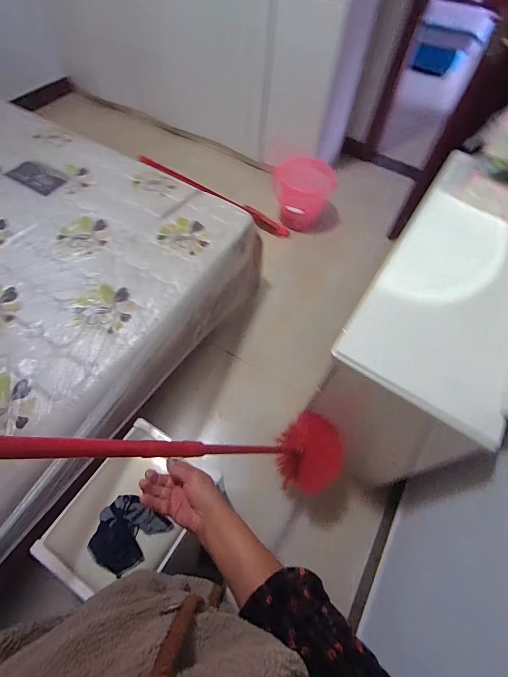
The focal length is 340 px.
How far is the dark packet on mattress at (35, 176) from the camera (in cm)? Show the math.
Opposite edges: (5, 172), (67, 181)
Real span ≈ 26.8 cm
Span in the image = √((67 − 5)² + (181 − 172)²) = 63 px
Depth = focal length × real span ÷ span in the image = 340 × 26.8 ÷ 63 = 144.6 cm
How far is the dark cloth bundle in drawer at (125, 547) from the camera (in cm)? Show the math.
Opposite edges: (150, 508), (98, 565)
Real span ≈ 19.5 cm
Span in the image = √((150 − 98)² + (565 − 508)²) = 77 px
Depth = focal length × real span ÷ span in the image = 340 × 19.5 ÷ 77 = 86.1 cm
